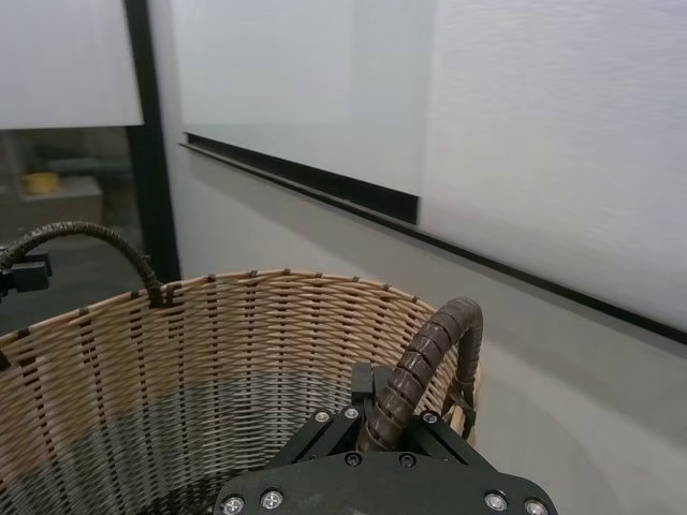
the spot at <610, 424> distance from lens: 48.4 cm
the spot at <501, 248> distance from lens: 49.0 cm
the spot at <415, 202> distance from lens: 54.7 cm
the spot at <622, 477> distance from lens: 49.1 cm
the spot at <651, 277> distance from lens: 40.5 cm
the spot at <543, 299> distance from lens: 49.5 cm
